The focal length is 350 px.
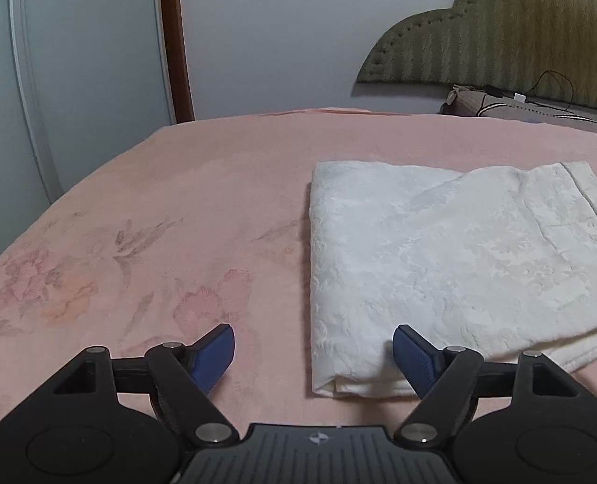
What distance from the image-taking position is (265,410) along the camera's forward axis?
0.528ft

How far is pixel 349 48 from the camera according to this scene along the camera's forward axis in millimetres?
1265

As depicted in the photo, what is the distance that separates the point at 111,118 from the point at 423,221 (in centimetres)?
113.0

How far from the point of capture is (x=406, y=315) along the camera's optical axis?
16.5 centimetres

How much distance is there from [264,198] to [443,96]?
4.207 feet

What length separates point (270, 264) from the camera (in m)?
0.260

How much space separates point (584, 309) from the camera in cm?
15.2

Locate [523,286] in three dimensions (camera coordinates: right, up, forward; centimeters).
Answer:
(13.6, -2.7, 17.9)

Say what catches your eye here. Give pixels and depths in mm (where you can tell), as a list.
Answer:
- black cable (540, 105)
- white pants (453, 262): 205 mm
- pink bedspread (143, 225): 312 mm
- olive padded headboard (532, 37): 1030 mm

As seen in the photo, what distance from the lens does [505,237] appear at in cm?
23.2

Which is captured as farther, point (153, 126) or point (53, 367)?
point (153, 126)

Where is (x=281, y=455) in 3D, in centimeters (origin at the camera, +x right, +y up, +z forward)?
(-0.4, -3.8, 5.4)

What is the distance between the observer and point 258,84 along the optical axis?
55.31 inches

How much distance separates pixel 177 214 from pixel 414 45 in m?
1.280

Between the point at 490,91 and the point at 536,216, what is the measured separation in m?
1.139

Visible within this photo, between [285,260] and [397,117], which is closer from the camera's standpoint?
[285,260]

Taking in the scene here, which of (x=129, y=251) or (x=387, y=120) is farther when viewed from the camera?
(x=387, y=120)

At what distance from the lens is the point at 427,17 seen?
1.112 m
